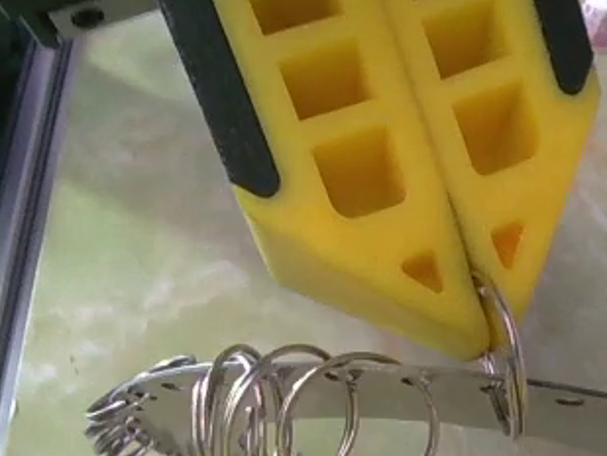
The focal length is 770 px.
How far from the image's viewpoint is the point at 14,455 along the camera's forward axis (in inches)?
11.25

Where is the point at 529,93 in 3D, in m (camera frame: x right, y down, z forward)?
(0.030, -0.018, 0.099)

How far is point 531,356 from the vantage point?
1.090ft

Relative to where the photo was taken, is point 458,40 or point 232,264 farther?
point 232,264

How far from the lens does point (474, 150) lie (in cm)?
10.7

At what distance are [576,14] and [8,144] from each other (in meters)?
0.33

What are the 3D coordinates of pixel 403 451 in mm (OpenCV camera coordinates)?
(40, 89, 298)

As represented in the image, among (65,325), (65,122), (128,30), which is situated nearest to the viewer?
(65,325)

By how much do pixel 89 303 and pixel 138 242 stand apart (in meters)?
0.04

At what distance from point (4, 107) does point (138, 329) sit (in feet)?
0.44

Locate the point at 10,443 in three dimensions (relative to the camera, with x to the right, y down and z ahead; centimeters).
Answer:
(-10.5, 7.9, 28.8)

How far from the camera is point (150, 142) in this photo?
0.39 meters

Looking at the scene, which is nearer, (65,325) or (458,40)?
(458,40)

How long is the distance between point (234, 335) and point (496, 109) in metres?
0.24

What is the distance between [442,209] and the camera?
0.325 feet

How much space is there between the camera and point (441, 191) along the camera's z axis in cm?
9.9

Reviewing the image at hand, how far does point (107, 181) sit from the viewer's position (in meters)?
0.37

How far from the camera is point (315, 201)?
9.7cm

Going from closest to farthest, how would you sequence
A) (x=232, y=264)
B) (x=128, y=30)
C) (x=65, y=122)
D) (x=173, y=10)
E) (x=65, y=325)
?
(x=173, y=10)
(x=65, y=325)
(x=232, y=264)
(x=65, y=122)
(x=128, y=30)

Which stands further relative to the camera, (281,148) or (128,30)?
(128,30)

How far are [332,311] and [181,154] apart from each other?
0.11m

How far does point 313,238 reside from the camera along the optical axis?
0.319 ft

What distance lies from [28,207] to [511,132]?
0.995 feet
